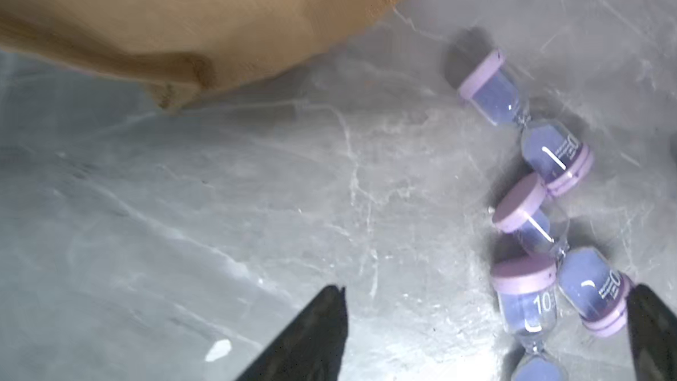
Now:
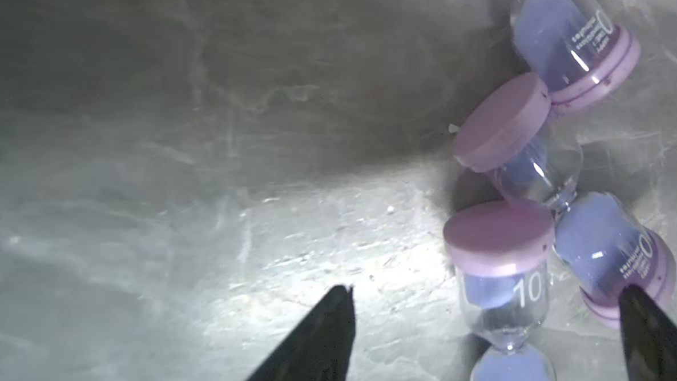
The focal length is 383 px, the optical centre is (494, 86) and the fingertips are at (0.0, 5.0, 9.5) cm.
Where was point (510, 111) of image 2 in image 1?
[524, 194]
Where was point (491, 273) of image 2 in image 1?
[518, 291]
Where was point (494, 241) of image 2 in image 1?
[519, 271]
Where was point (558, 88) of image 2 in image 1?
[550, 180]
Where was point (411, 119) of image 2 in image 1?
[466, 205]
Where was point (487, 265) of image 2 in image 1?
[516, 285]
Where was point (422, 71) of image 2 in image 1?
[471, 175]
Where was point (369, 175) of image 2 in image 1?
[443, 241]
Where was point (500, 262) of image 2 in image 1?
[524, 283]
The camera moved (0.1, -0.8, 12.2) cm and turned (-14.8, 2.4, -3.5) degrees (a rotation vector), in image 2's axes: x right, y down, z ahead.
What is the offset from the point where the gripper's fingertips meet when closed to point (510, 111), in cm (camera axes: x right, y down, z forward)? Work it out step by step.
In image 1: (524, 194)
Lens distortion: small, but non-square pixels can throw off triangulation
Depth by eye ≈ 13.7 cm
Right of the camera = (x - centre x) * depth / focal length = (510 - 494) * 13.7 / 383 = 0.6 cm
Down from the camera = (y - centre y) * depth / focal length = (111 - 86) * 13.7 / 383 = 0.9 cm
From the fingertips = (right, down, depth) - fingertips = (0.6, 0.9, 13.7) - (0.0, 5.0, 9.5) = (0.6, -4.1, 4.2) cm
Would the fingertips close on that exact spot? no
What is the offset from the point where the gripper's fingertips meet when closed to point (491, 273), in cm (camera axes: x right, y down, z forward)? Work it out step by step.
In image 1: (518, 291)
Lens distortion: small, but non-square pixels can throw off triangulation
Depth by eye ≈ 13.6 cm
Right of the camera ≈ -0.1 cm
Down from the camera ≈ 6.2 cm
From the fingertips = (right, down, depth) - fingertips = (-0.1, 6.2, 13.6) - (0.0, 5.0, 9.5) = (-0.1, 1.2, 4.1) cm
Would the fingertips close on that exact spot? no
